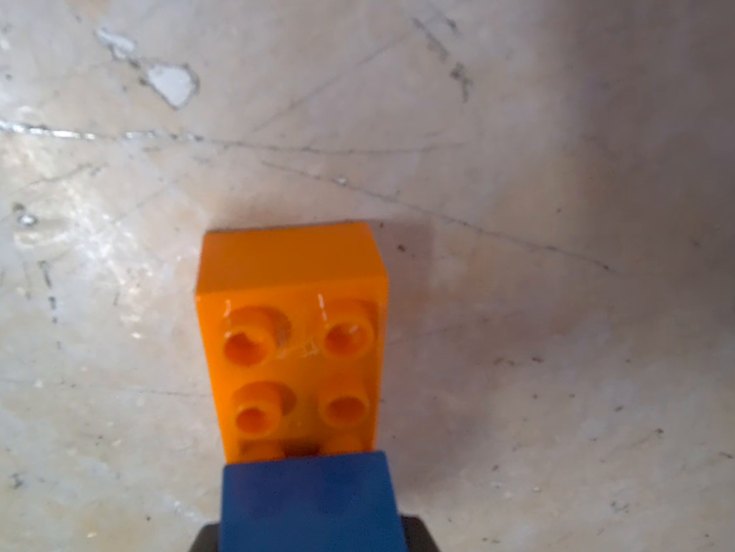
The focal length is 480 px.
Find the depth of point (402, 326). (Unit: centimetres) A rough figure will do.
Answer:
11
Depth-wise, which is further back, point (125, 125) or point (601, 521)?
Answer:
point (601, 521)
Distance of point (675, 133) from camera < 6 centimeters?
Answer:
No
